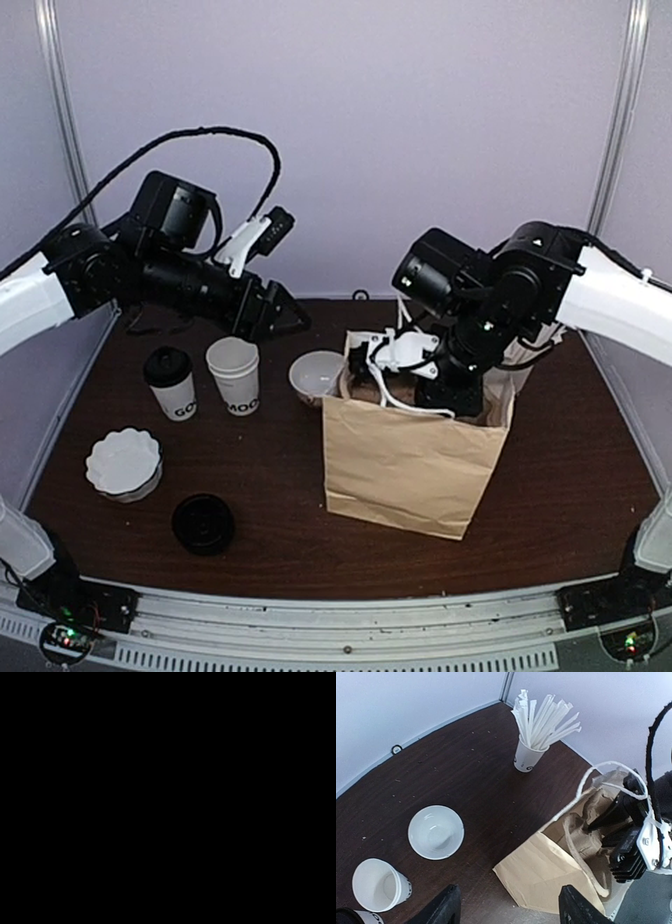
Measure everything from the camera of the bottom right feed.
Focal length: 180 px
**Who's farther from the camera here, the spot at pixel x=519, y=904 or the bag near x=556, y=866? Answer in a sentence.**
Seen from the camera, of the spot at pixel x=519, y=904 and the bag near x=556, y=866 the further one is the spot at pixel x=519, y=904.

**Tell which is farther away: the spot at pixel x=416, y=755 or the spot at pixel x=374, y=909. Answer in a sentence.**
Comparing how far the spot at pixel x=416, y=755 and the spot at pixel x=374, y=909 are from the camera, the farther is the spot at pixel x=416, y=755.

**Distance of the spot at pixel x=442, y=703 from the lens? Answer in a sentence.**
The picture puts the spot at pixel x=442, y=703 at a depth of 20.6 inches.

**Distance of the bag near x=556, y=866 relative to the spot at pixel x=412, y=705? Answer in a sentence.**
A string stretched from the spot at pixel x=412, y=705 to the bag near x=556, y=866 would measure 22.3 inches.

